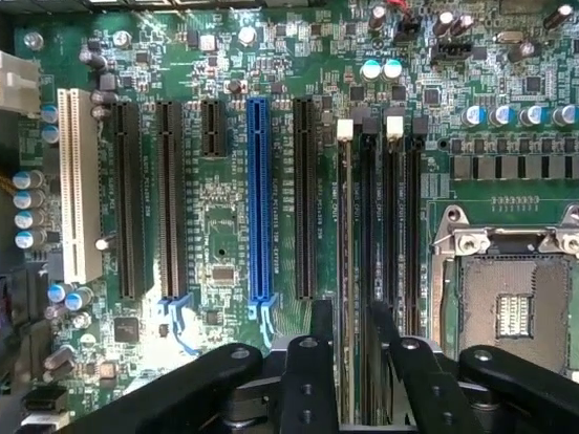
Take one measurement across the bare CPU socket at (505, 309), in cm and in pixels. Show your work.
Physical size ≈ 4.9 cm
Opposite edges: (461, 306), (567, 314)
Size in the image = √((567 − 461)² + (314 − 306)²) = 106 px
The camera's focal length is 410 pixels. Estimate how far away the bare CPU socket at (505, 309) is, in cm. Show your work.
Depth = focal length × physical size / size in the image = 410 × 4.9 / 106 = 19.0 cm
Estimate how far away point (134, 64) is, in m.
0.19
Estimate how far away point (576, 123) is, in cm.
18.4
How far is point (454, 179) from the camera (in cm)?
18.5
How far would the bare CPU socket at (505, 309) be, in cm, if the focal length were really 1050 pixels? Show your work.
Depth = focal length × physical size / size in the image = 1050 × 4.9 / 106 = 48.5 cm
